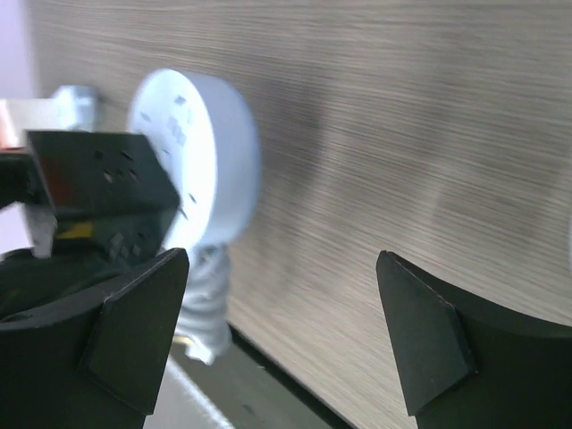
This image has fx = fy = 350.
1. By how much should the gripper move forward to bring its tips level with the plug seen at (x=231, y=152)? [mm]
47
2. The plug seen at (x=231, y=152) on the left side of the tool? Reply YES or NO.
YES.
